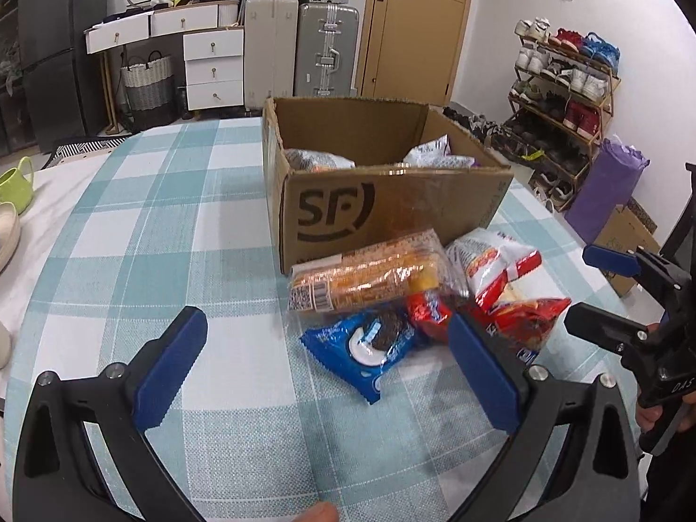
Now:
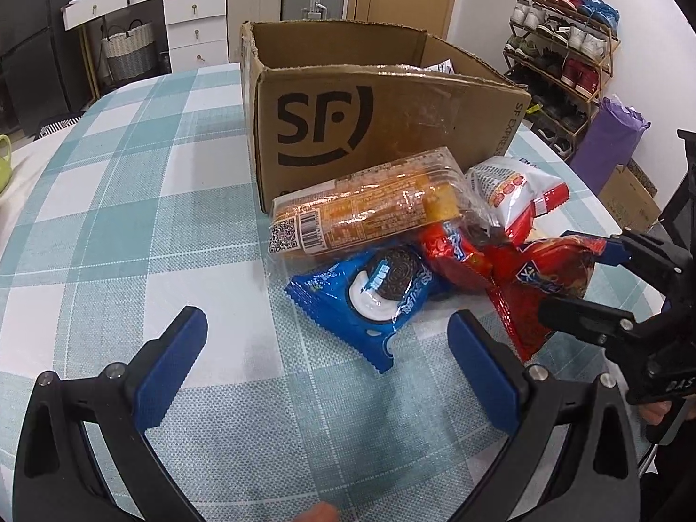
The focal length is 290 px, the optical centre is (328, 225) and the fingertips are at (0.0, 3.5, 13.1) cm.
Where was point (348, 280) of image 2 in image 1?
[348, 334]
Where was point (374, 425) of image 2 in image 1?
[365, 443]
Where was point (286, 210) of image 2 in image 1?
[302, 277]
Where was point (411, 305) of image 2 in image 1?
[396, 354]
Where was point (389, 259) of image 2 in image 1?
[381, 319]
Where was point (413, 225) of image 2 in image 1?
[399, 295]
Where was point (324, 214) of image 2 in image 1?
[332, 284]
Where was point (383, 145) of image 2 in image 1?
[381, 225]
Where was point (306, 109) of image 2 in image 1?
[321, 201]
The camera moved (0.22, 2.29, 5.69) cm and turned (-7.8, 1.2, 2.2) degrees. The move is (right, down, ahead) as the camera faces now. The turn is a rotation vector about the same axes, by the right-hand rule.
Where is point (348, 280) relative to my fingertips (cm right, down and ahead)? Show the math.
Match in image 1: (348, 334)
Lens distortion: too large to triangulate
Depth by eye ≈ 17.5 cm
Right of the camera = (x - centre x) × depth / focal length = (348 - 328) × 17.5 / 290 = 1.2 cm
Down from the camera = (y - centre y) × depth / focal length = (280 - 225) × 17.5 / 290 = 3.3 cm
Offset = (right, down, depth) - fingertips = (1.2, 3.3, 17.5) - (0.0, 3.5, 13.1) = (1.2, -0.2, 4.4) cm
If I closed now, would that point be between the fingertips? no
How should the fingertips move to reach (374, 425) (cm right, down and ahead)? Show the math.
Match in image 1: (365, 443)
Lens distortion: too large to triangulate
Depth by eye ≈ 14.4 cm
Right of the camera ≈ 2.8 cm
Down from the camera ≈ 12.2 cm
Offset = (right, down, depth) - fingertips = (2.8, 12.2, 14.4) - (0.0, 3.5, 13.1) = (2.8, 8.7, 1.3) cm
If I closed now, would that point be between the fingertips? no
